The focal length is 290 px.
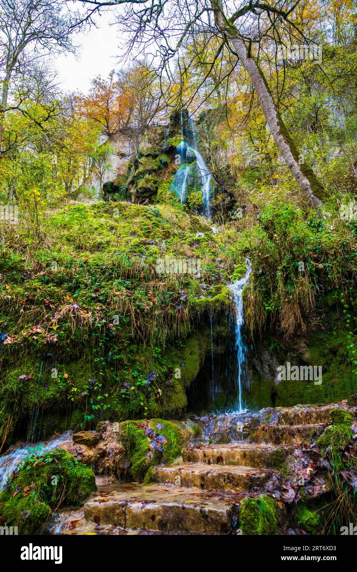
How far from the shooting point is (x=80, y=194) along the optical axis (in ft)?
63.1

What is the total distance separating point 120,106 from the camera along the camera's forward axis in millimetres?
22812

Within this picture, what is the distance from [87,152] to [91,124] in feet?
7.64

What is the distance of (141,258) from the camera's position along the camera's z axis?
6836mm

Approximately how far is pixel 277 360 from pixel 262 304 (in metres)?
1.22

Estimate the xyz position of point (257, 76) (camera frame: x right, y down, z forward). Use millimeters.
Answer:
(2055, -5444, 7426)

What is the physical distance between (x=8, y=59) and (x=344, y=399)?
41.1 feet

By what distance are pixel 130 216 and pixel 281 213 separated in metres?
6.65

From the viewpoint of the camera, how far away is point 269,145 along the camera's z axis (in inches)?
538

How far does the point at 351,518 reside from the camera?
264cm

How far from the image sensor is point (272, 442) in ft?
13.1

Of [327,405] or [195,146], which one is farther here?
[195,146]

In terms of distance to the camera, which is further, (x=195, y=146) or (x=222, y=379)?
(x=195, y=146)

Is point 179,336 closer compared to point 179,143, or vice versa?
point 179,336

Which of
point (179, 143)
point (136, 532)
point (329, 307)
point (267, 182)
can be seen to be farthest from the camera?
point (179, 143)

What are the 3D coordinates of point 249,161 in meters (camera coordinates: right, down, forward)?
(4.30, -7.57, 17.36)

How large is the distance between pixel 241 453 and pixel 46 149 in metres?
10.0

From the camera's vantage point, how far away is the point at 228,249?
8586 mm

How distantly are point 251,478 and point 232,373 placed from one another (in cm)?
317

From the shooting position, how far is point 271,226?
587 centimetres

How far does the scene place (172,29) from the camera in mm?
3312

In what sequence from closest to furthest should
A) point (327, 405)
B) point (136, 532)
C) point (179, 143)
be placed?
point (136, 532)
point (327, 405)
point (179, 143)

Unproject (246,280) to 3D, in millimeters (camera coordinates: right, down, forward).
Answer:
(1619, -133, 6848)
